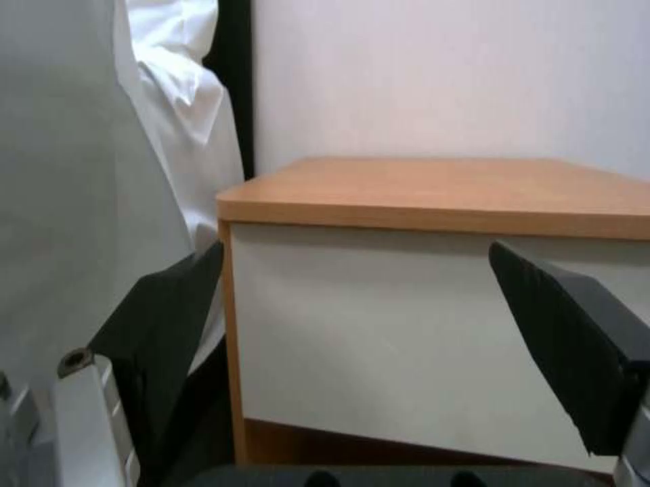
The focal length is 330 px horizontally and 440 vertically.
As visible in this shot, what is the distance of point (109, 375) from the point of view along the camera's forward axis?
73 mm

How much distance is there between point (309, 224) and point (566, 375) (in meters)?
0.18

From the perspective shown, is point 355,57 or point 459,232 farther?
point 355,57

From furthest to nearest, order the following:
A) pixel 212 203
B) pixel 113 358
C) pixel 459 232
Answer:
pixel 212 203, pixel 459 232, pixel 113 358

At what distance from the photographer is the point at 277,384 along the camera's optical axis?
300mm

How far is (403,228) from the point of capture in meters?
0.24

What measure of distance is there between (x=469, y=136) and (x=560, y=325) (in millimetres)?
502

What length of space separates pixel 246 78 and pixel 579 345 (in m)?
0.57

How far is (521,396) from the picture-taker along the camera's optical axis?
25.8cm

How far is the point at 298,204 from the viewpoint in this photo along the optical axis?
245mm

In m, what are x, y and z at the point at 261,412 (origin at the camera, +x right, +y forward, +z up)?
(-0.061, 0.311, -0.121)

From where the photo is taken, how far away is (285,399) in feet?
0.99

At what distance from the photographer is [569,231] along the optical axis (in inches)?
8.30

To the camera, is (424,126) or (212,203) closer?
(212,203)

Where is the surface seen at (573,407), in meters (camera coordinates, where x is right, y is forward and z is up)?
(0.063, 0.083, -0.031)

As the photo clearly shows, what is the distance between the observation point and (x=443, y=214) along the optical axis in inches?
8.80

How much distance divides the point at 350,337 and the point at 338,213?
83 millimetres

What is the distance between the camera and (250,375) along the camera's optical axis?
30.3 centimetres

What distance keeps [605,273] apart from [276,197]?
240 millimetres

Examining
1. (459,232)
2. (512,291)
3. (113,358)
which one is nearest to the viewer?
(113,358)

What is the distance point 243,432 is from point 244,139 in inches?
15.03

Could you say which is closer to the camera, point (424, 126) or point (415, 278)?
point (415, 278)

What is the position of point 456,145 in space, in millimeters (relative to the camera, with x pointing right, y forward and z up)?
(214, 541, 119)
